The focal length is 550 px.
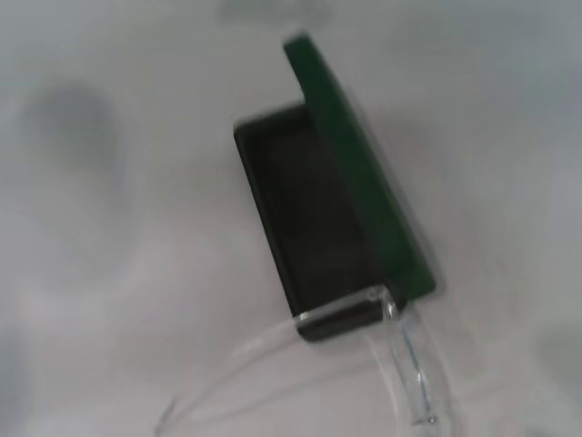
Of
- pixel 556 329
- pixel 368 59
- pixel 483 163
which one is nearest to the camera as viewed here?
pixel 556 329

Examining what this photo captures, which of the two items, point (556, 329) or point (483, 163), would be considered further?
point (483, 163)

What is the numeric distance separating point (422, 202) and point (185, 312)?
0.536ft

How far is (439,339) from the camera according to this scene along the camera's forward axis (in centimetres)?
30.4

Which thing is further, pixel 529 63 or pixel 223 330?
pixel 529 63

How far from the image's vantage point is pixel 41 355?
333 mm

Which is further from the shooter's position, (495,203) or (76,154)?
(76,154)

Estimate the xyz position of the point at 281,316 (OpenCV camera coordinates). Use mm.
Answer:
(-9, 57, 324)

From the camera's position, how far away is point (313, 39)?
447 millimetres

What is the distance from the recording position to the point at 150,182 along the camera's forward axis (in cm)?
39.0

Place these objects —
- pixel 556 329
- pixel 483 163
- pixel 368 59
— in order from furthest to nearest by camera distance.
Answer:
1. pixel 368 59
2. pixel 483 163
3. pixel 556 329

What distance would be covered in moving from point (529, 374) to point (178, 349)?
193 mm

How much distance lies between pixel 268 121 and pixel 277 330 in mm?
149

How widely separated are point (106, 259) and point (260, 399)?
14.1 centimetres

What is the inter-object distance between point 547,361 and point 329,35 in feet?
0.976

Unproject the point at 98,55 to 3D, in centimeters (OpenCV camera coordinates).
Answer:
(-16.5, -13.7, 46.2)

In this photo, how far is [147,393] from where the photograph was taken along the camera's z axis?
310 mm

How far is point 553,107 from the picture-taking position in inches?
14.93

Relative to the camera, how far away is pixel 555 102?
38.1 cm

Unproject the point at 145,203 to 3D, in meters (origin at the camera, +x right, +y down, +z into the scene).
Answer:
(-0.104, -0.011, 0.381)

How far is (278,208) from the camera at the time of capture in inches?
13.82

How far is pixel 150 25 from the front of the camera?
19.13 inches

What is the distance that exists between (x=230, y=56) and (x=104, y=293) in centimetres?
21.4
